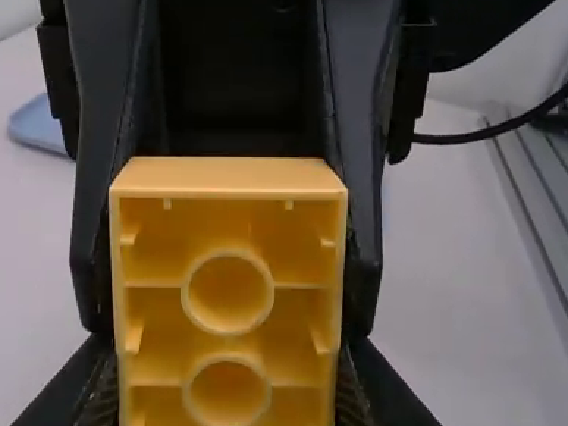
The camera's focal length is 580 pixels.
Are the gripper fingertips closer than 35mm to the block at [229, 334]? yes
